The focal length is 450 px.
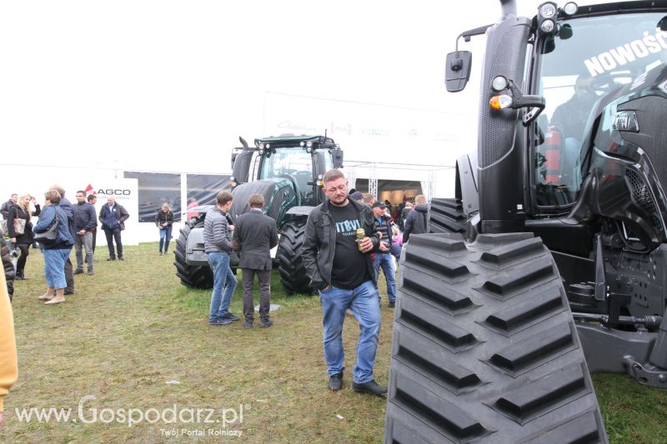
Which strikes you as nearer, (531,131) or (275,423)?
(531,131)

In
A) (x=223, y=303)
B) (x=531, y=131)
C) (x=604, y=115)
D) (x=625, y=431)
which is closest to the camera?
(x=604, y=115)

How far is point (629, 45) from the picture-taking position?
7.99 feet

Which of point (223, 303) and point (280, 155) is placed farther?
point (280, 155)

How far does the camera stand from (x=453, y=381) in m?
1.51

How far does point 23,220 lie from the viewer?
9.30m

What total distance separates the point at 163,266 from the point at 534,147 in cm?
1101

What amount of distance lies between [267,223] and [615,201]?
4.61m

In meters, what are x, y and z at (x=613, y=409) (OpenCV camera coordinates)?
(2.18, 1.46, 3.51)

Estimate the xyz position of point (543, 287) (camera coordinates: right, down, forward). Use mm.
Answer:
(800, 251, 1718)

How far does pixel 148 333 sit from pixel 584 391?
18.4ft

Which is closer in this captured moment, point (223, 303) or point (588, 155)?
point (588, 155)

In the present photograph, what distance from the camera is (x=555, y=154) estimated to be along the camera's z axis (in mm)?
2621

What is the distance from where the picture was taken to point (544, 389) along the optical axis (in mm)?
1454

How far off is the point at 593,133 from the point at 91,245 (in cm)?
1138

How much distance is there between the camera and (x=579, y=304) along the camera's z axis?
2.17m

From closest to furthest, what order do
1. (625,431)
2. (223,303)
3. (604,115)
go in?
(604,115) < (625,431) < (223,303)

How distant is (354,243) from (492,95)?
1.98 m

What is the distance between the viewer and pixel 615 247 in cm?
224

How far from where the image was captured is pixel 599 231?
2.42m

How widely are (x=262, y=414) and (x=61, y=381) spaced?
2.15m

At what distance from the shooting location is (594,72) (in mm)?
2527

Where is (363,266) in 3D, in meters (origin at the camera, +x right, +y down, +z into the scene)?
(0.28, 0.40, 4.08)
